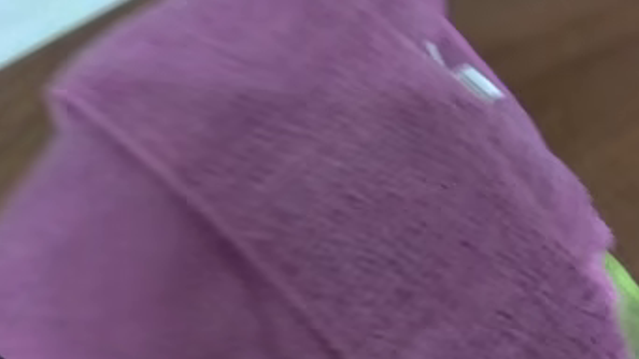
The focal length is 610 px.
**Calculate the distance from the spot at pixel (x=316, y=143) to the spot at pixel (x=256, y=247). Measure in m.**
About 0.033 m

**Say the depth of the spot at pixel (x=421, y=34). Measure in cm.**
About 21.7 cm

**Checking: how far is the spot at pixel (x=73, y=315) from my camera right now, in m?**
About 0.164 m

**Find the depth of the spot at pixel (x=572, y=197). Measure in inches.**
About 6.8 in

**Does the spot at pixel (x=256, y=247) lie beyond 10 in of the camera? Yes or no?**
No

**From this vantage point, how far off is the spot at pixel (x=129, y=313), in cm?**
About 16.4 cm

